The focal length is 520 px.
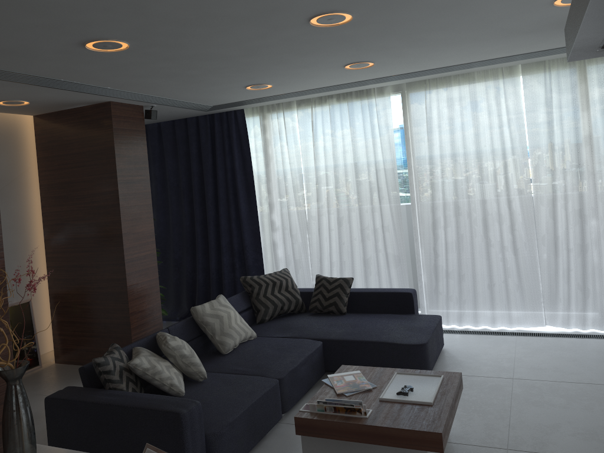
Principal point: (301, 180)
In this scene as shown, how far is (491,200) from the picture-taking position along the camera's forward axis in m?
5.19

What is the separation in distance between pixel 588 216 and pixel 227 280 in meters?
3.98

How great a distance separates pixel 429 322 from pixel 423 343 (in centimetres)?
53

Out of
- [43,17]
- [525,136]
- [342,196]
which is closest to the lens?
[43,17]

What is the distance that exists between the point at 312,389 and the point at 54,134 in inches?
139

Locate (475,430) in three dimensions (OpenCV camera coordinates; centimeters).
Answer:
(107, 155, 322)

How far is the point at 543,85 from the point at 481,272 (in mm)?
1916

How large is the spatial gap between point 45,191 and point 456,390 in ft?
14.2

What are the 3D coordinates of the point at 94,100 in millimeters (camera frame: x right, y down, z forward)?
(-1930, -737, 4835)

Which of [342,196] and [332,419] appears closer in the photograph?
[332,419]

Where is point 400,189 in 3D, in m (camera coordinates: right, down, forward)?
(1.07, 0.10, 5.68)

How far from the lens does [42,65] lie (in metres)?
3.45

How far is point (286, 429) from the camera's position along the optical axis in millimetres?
3454

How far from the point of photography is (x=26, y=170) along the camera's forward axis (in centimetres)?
537

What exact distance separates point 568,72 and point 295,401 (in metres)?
3.78

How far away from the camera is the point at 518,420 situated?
3.29m

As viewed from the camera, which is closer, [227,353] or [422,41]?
[422,41]

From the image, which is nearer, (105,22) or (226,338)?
(105,22)

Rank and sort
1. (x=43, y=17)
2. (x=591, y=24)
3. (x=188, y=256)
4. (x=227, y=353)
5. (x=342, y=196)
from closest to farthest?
1. (x=591, y=24)
2. (x=43, y=17)
3. (x=227, y=353)
4. (x=342, y=196)
5. (x=188, y=256)

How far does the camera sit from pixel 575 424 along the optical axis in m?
3.19

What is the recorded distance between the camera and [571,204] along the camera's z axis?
16.1 feet

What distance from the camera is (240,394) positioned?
3.32m

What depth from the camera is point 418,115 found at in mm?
5408
